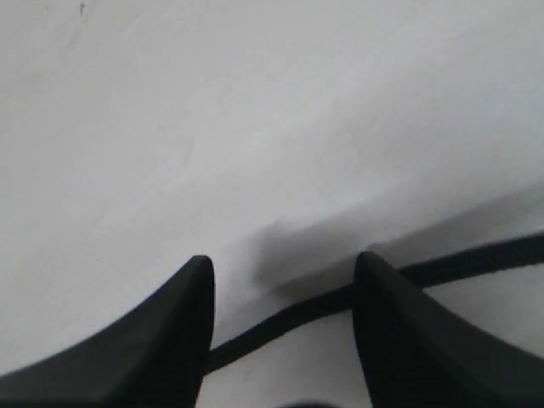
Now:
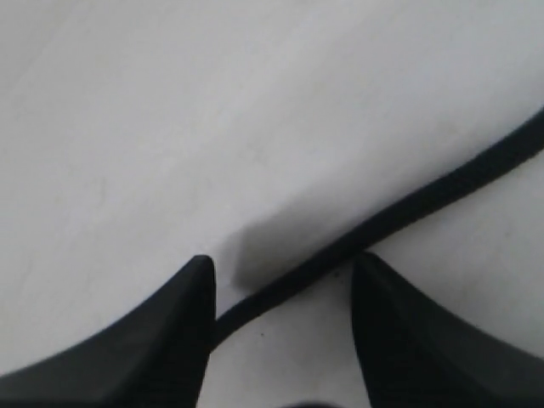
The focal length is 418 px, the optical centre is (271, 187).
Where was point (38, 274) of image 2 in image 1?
[121, 227]
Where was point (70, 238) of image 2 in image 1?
[158, 197]
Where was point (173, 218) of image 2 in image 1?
[262, 192]
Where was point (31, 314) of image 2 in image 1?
[108, 263]
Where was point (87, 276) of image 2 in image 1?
[168, 236]
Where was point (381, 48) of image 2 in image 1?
[507, 53]
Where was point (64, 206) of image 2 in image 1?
[158, 167]
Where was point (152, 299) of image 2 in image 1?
on the gripper
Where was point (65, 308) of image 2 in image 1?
[142, 263]
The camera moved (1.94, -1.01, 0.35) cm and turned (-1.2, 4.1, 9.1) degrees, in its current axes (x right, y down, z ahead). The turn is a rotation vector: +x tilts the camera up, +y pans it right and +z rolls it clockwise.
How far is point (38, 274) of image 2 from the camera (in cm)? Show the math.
Match in image 1: (121, 227)
Lens distortion: small
With the camera's turn undone = (121, 227) rotated by (1.2, -4.1, -9.1) degrees = (95, 245)
Shift in x = 95 − 38 = 57 px
Pixels from centre = 95 − 271 = -176 px
Depth = (focal length × move right − pixels from centre × move ahead) / shift = (418 × 1.94 − (-176) × 0.35) / 57 = (810.92 − (-61.6)) / 57 = 872.52 / 57 = 15.3 cm
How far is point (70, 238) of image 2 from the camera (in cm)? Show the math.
Match in image 1: (158, 197)
Lens distortion: small
With the camera's turn undone = (158, 197) rotated by (1.2, -4.1, -9.1) degrees = (128, 209)
Shift in x = 128 − 70 = 58 px
Pixels from centre = 128 − 271 = -143 px
Depth = (focal length × move right − pixels from centre × move ahead) / shift = (418 × 1.94 − (-143) × 0.35) / 58 = (810.92 − (-50.05)) / 58 = 860.97 / 58 = 14.8 cm
